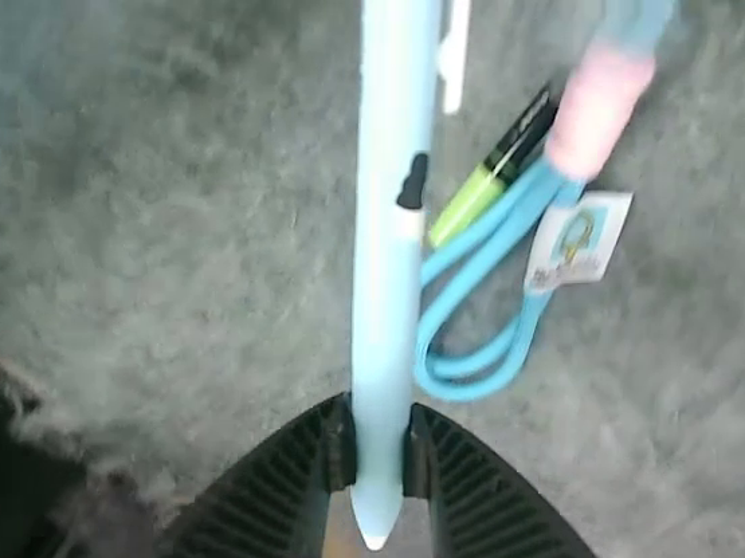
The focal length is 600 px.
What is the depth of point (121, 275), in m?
0.19
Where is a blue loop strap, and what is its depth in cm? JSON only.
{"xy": [541, 187], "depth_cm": 16.7}
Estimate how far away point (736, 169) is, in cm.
16.8
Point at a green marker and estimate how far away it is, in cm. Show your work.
Location: (497, 171)
Opposite edges: (434, 247), (553, 104)
Size in pixels = √((553 − 434)² + (247 − 104)²) = 186 px
Real size ≈ 5.1 cm
Distance = focal length × real size ÷ size in pixels = 600 × 5.1 ÷ 186 = 16.5 cm
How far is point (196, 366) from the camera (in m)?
0.20
